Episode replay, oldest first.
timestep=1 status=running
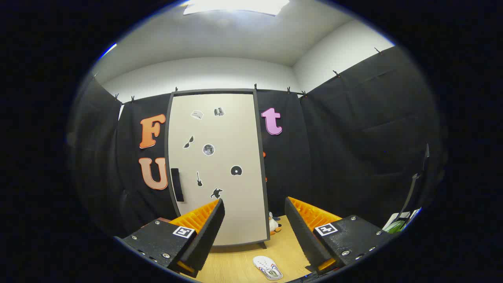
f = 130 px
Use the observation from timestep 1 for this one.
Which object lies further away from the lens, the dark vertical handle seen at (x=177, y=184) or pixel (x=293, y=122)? Pixel (x=293, y=122).
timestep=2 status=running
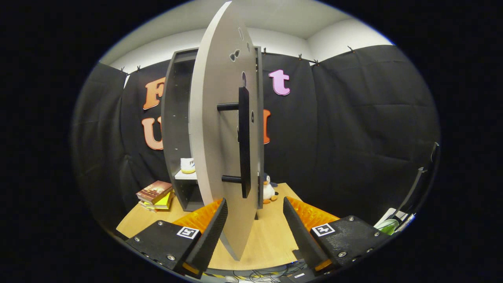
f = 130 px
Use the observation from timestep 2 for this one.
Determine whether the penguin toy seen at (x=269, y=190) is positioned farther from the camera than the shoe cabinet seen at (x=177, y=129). Yes.
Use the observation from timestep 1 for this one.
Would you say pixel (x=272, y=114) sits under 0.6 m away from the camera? No.
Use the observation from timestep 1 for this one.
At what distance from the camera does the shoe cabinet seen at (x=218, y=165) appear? 0.454 m.
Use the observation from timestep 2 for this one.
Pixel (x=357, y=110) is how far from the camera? 0.655 m.
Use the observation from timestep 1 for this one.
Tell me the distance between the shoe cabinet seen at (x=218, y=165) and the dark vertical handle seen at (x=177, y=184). 0.178 m.
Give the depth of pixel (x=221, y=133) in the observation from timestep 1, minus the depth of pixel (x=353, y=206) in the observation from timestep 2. -0.191 m.
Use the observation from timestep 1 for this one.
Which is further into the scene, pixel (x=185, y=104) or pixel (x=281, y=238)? Pixel (x=281, y=238).
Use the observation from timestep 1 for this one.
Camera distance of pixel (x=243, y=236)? 0.427 m.
